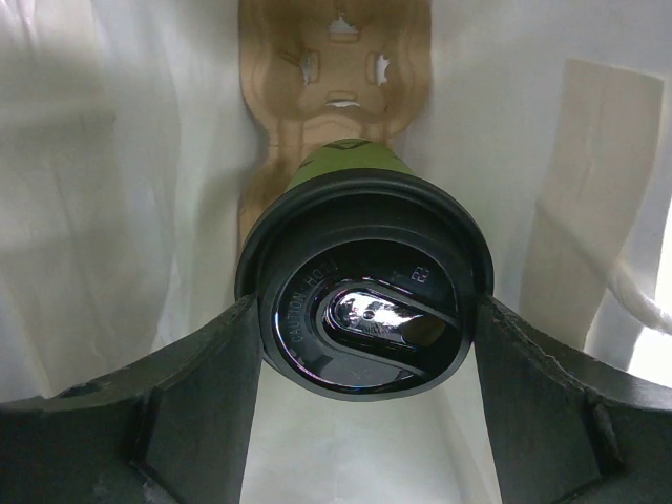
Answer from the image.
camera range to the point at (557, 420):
7 centimetres
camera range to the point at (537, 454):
8 centimetres
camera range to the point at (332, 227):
13 centimetres
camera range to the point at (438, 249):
13 centimetres
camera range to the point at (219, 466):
10 centimetres
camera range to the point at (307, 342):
15 centimetres
